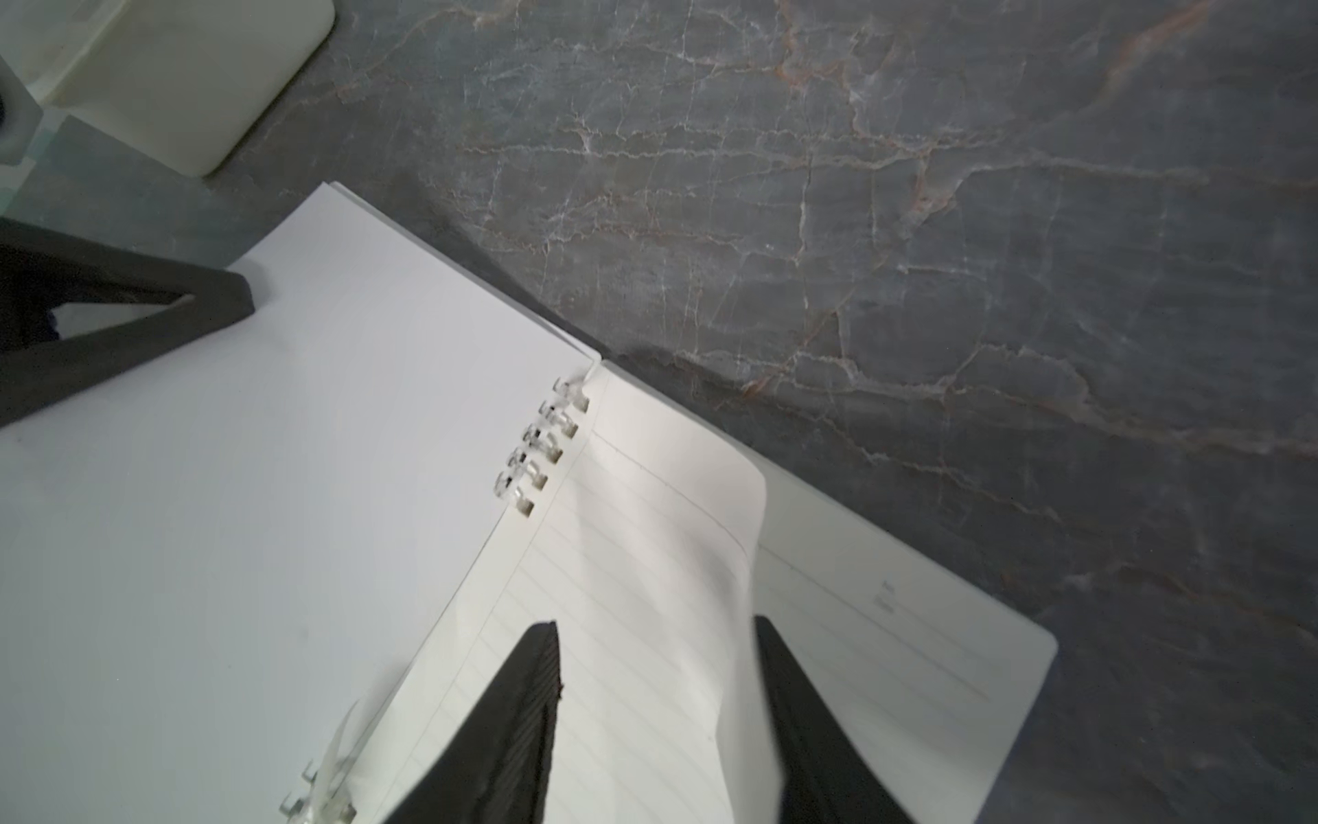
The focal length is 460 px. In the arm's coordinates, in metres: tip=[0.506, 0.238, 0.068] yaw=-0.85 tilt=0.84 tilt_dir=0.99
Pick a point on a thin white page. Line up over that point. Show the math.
Thin white page: pixel (249, 507)
Where the gripper would land: (699, 636)
Gap right in the image: about -0.152 m
Gap up in the image: about 0.036 m
Image right, in the arm's axes = (cos(yaw), sin(yaw)) = (cos(-0.85), sin(-0.85)) = (0.660, -0.751)
Image up, in the arm's axes = (-sin(yaw), cos(yaw)) = (0.751, 0.660)
Move = gap right * image right + gap up * image up = -0.152 * (0.660, -0.751) + 0.036 * (0.751, 0.660) = (-0.073, 0.138) m
Target = tip + move = (0.506, 0.238) + (-0.073, 0.138) = (0.433, 0.376) m
Distance to move = sqrt((-0.073)^2 + 0.138^2) = 0.156 m
Lined up to begin with (within 0.02 m)? 0.156 >= 0.02, so no
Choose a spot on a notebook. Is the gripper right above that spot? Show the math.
Notebook: pixel (304, 516)
Where the gripper would land: (699, 636)
Gap right in the image: about -0.133 m
Gap up in the image: about 0.033 m
Image right, in the arm's axes = (cos(yaw), sin(yaw)) = (cos(-0.85), sin(-0.85)) = (0.660, -0.751)
Image up, in the arm's axes = (-sin(yaw), cos(yaw)) = (0.751, 0.660)
Move = gap right * image right + gap up * image up = -0.133 * (0.660, -0.751) + 0.033 * (0.751, 0.660) = (-0.063, 0.122) m
Target = tip + move = (0.506, 0.238) + (-0.063, 0.122) = (0.443, 0.360) m
Distance to move = sqrt((-0.063)^2 + 0.122^2) = 0.137 m
Lined up (within 0.02 m)? 0.137 >= 0.02, so no
